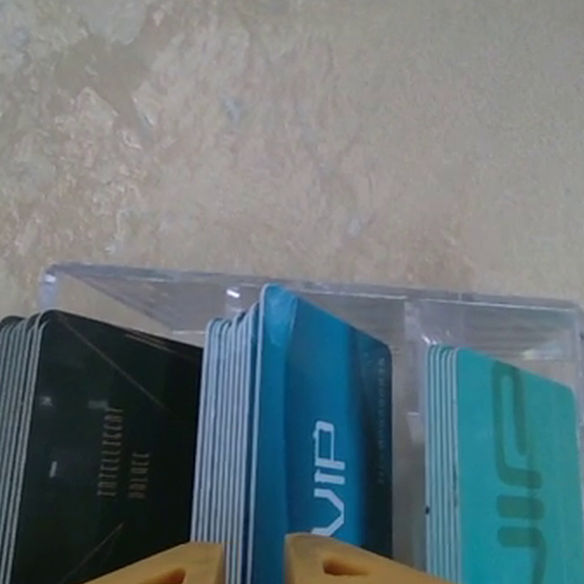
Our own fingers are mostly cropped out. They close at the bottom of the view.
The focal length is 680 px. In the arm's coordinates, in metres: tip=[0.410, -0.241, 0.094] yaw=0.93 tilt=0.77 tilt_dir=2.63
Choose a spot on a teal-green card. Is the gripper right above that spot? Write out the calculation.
Teal-green card: at (505, 495)
Spot straight below the gripper: (256, 561)
Gap right in the image ≈ 0.044 m
Gap up in the image ≈ 0.011 m
Image right, in the arm's axes = (cos(yaw), sin(yaw)) = (cos(0.93), sin(0.93)) = (0.598, 0.802)
Image up, in the arm's axes = (-sin(yaw), cos(yaw)) = (-0.802, 0.598)
Move = gap right × image right + gap up × image up = 0.044 × (0.598, 0.802) + 0.011 × (-0.802, 0.598) = (0.017, 0.042) m
Target = tip + move = (0.410, -0.241) + (0.017, 0.042) = (0.427, -0.199) m
Length of the move = √(0.017² + 0.042²) = 0.045 m
Lined up (within 0.02 m)? 0.045 ≥ 0.02, so no
